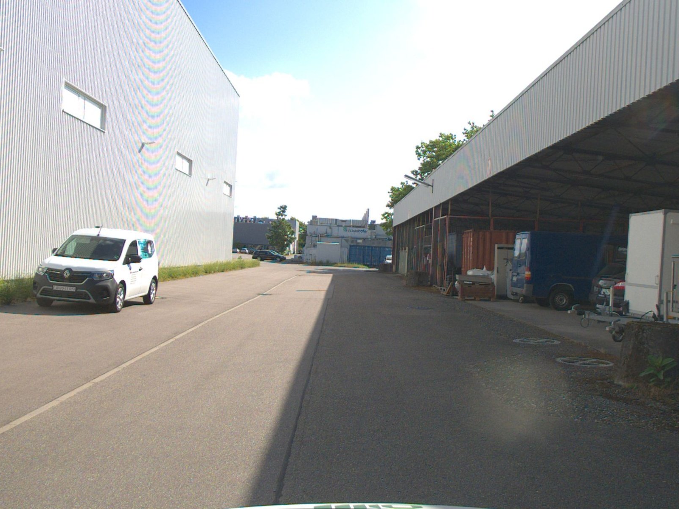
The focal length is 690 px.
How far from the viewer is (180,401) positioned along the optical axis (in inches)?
279

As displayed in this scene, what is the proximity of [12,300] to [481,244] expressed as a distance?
1871 cm

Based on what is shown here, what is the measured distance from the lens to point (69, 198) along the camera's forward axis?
2425 cm

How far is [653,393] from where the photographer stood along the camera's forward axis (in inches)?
303

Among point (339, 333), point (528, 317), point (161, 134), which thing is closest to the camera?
point (339, 333)

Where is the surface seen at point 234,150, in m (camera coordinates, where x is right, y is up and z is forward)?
(-9.22, 8.75, 60.31)

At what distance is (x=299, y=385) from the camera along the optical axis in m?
7.94

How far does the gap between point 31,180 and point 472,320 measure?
14.0 metres

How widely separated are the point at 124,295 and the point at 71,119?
1100cm

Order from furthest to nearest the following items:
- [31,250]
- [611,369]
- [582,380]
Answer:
[31,250]
[611,369]
[582,380]

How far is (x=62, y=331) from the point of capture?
12.0 meters

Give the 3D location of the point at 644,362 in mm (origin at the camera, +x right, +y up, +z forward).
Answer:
(3570, -1207, 8071)

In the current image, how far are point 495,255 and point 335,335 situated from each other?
16882 millimetres

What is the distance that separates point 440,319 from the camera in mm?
16600

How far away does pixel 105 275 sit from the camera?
591 inches

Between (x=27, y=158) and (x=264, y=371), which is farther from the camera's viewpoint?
(x=27, y=158)

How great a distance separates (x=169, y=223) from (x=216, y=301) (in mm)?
18966

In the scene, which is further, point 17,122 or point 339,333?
point 17,122

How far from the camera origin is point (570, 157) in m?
26.0

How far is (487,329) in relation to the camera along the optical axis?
1460 cm

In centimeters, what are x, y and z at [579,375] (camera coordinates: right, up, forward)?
(313, -150, 897)

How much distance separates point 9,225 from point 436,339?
13.7 metres

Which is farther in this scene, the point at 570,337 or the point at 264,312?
the point at 264,312
